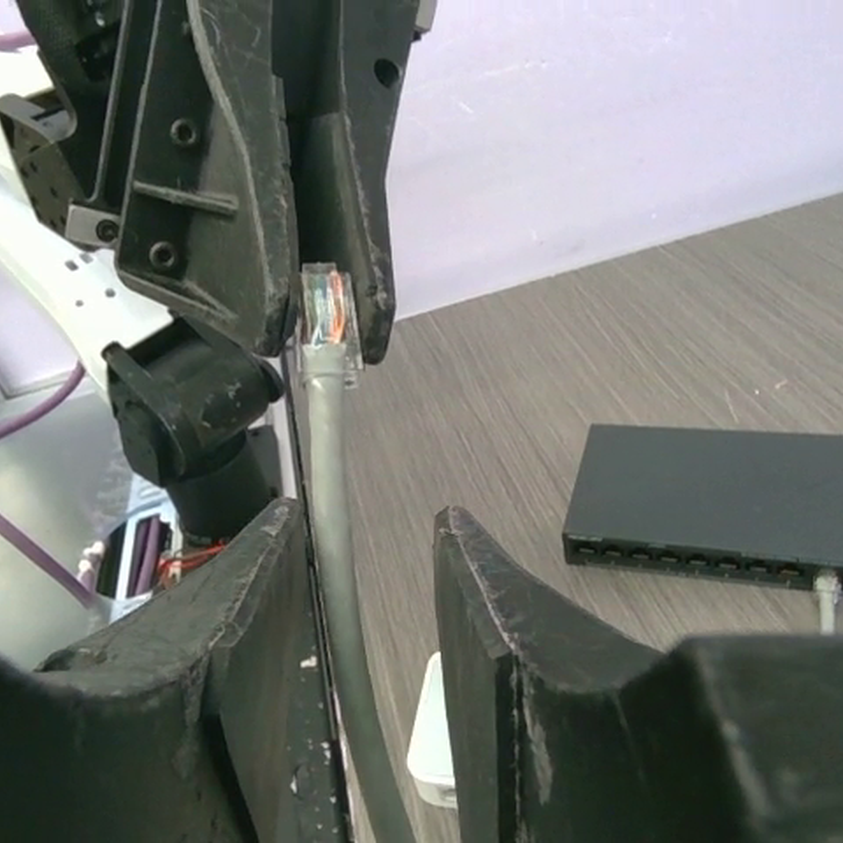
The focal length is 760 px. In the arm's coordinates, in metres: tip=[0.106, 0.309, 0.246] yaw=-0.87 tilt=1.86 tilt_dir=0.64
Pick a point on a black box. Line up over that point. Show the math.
Black box: pixel (727, 504)
Going straight down, the gripper lands at: (365, 523)
Error right in the picture ≈ 0.153 m
Error up in the picture ≈ 0.202 m
Picture right, in the arm's axes = (cos(yaw), sin(yaw)) = (cos(-0.87), sin(-0.87)) = (0.645, -0.764)
Picture up, in the arm's axes = (-sin(yaw), cos(yaw)) = (0.764, 0.645)
Move = error right × picture right + error up × picture up = 0.153 × (0.645, -0.764) + 0.202 × (0.764, 0.645) = (0.253, 0.013) m
Target = tip + move = (0.106, 0.309) + (0.253, 0.013) = (0.359, 0.322) m
Distance to move = √(0.253² + 0.013²) = 0.253 m
Already lined up (within 0.02 m)? 0.253 ≥ 0.02, so no
